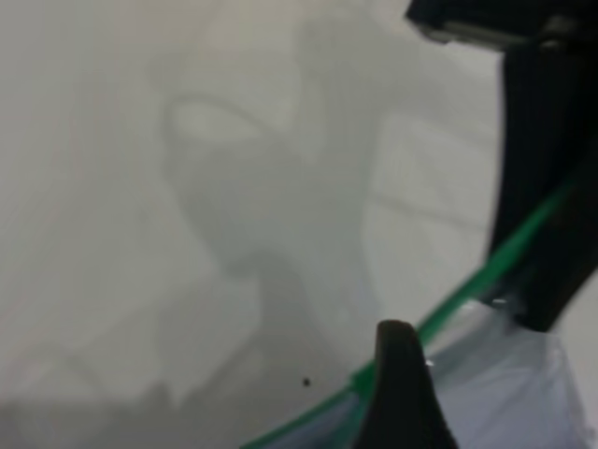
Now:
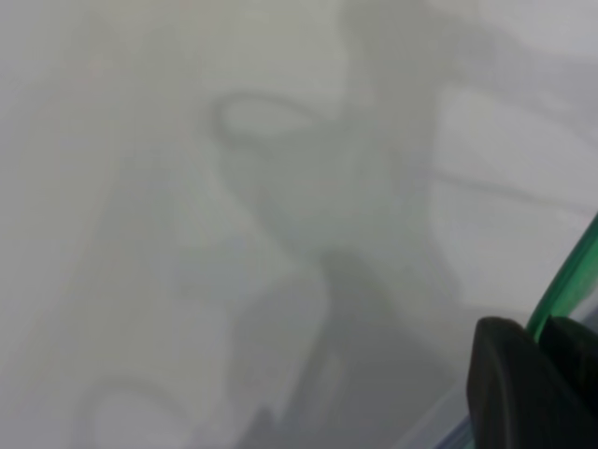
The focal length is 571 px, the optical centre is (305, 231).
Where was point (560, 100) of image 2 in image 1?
[478, 81]
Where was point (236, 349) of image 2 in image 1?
[153, 255]
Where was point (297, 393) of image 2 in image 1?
[204, 300]
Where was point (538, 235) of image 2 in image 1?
[438, 196]
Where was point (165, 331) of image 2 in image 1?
[88, 231]
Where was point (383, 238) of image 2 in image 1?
[301, 179]
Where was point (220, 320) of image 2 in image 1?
[140, 228]
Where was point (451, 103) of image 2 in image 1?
[382, 68]
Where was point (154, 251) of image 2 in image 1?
[85, 157]
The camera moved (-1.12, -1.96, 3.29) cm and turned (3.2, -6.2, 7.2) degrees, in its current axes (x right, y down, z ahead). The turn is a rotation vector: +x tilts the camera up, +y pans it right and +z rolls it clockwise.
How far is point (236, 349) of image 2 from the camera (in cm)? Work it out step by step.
Match in image 1: (153, 255)
Lens distortion: small
With the camera's turn undone = (153, 255) rotated by (-3.2, 6.2, -7.2) degrees = (223, 301)
Parallax in y = 301 − 349 = -48 px
Pixels from centre = 301 − 231 = 70 px
Depth = (focal length × move down − pixels from centre × move ahead) / parallax = (571 × (-1.96) − 70 × 3.29) / (-48) = (-1119.16 − 230.3) / (-48) = -1349.46 / (-48) = 28.1 cm
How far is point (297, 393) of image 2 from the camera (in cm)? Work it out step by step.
Match in image 1: (204, 300)
Lens distortion: small
With the camera's turn undone = (204, 300) rotated by (-3.2, 6.2, -7.2) degrees = (277, 340)
Parallax in y = 340 − 393 = -53 px
Pixels from centre = 340 − 231 = 109 px
Depth = (focal length × move down − pixels from centre × move ahead) / parallax = (571 × (-1.96) − 109 × 3.29) / (-53) = (-1119.16 − 358.61) / (-53) = -1477.77 / (-53) = 27.9 cm
